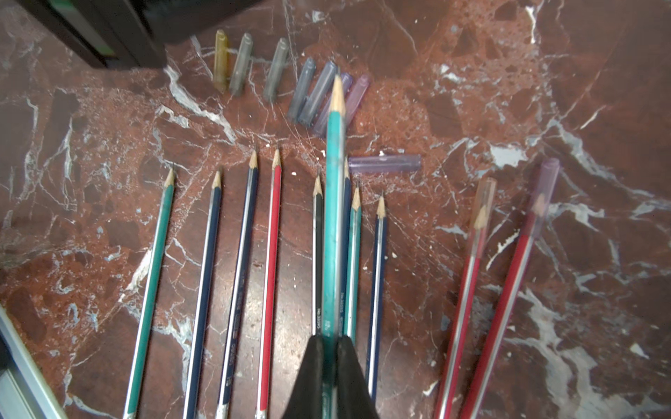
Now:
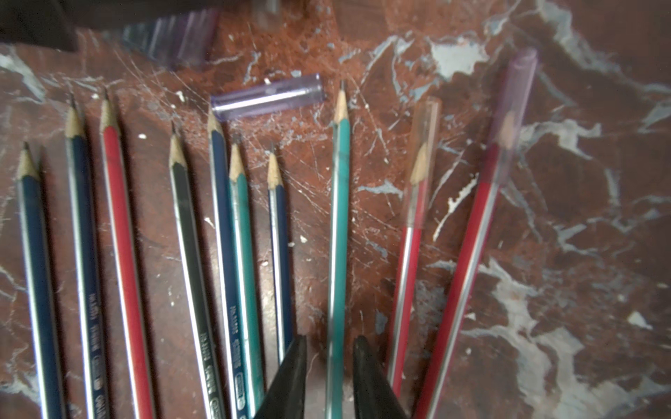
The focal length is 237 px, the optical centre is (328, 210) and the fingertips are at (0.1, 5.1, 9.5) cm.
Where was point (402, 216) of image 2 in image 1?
[466, 250]
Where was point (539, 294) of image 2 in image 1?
[563, 319]
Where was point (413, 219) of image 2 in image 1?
[475, 252]
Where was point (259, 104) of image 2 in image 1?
[378, 166]
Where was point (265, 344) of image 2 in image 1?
[358, 326]
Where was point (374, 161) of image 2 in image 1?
[448, 211]
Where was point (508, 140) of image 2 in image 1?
[540, 210]
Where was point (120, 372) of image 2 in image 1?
[247, 331]
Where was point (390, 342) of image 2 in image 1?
[452, 338]
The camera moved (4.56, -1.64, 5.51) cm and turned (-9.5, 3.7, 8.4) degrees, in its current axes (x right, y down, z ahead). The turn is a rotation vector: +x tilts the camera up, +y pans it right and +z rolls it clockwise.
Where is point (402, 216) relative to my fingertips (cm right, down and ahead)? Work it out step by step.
Match in image 1: (466, 250)
Lens distortion: small
Corrected for the turn = (466, 250) rotated by (9.5, -3.7, -8.4) degrees = (447, 191)
Parallax in x = 447 - 402 = 45 px
Pixels from centre = 447 - 328 = 119 px
Depth = (focal length * move right - pixels from centre * move ahead) / parallax = (237 * 4.56 - 119 * 5.51) / 45 = (1080.72 - 655.69) / 45 = 425.03 / 45 = 9.4 cm
Right of the camera = (x - centre x) * depth / focal length = (402 - 328) * 9.4 / 237 = 2.9 cm
Down from the camera = (y - centre y) * depth / focal length = (216 - 210) * 9.4 / 237 = 0.2 cm
From the fingertips = (right, down, depth) - fingertips = (2.9, 0.2, 9.4) - (0.1, 5.1, 9.5) = (2.8, -4.9, -0.1) cm
Between the fingers? no
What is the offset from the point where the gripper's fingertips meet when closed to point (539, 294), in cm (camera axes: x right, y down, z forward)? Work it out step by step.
Match in image 1: (563, 319)
Lens distortion: small, but non-square pixels can throw off triangulation
Estimated depth: about 9.5 cm
Right of the camera: about 8.5 cm
Down from the camera: about 3.1 cm
From the fingertips = (right, down, depth) - fingertips = (8.5, 3.1, 9.5) - (0.1, 5.1, 9.5) = (8.4, -2.0, 0.0) cm
Between the fingers? no
